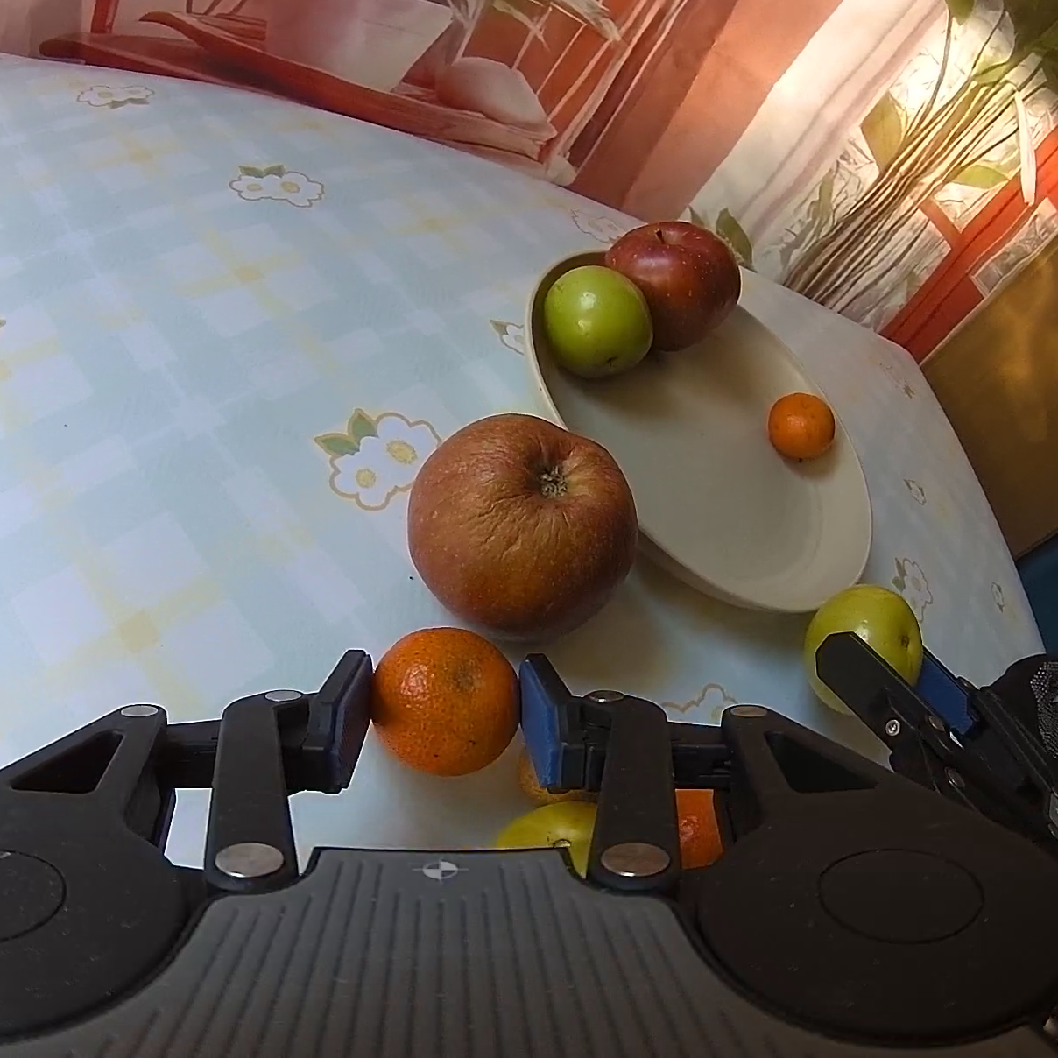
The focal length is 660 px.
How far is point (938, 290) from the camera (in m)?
0.526
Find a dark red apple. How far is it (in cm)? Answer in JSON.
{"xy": [676, 284], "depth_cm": 26.0}
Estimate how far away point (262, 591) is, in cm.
18.1
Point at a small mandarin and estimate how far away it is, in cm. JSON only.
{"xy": [801, 424], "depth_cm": 28.4}
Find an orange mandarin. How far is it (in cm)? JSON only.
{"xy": [447, 700], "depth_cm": 13.4}
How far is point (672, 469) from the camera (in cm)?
26.4
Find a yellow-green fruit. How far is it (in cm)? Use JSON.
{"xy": [552, 827], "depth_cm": 14.1}
